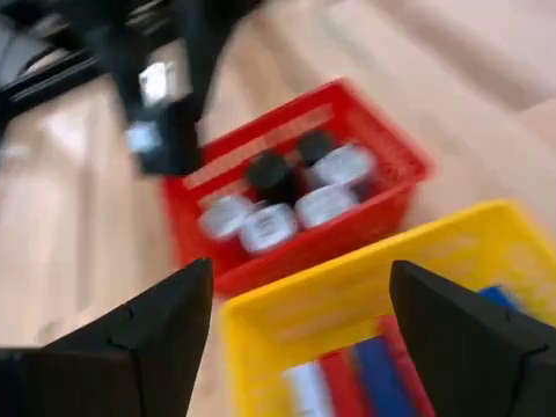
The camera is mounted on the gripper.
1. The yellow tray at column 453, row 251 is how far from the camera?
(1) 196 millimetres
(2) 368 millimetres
1
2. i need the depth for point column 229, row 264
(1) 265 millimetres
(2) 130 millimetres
1
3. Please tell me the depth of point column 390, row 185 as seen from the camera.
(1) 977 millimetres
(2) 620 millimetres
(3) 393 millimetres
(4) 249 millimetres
4
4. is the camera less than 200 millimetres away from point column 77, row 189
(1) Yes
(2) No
2
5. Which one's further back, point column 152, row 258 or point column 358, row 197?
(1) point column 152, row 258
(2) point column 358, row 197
1
